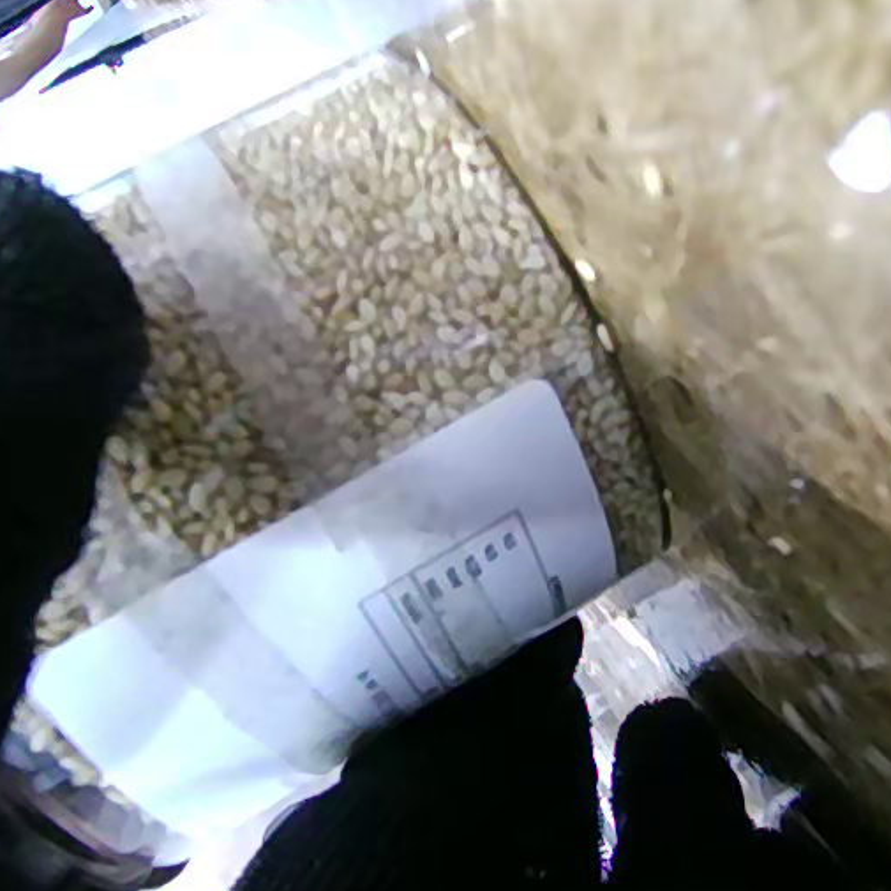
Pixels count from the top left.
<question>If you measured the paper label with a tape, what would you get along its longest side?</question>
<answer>6.1cm</answer>
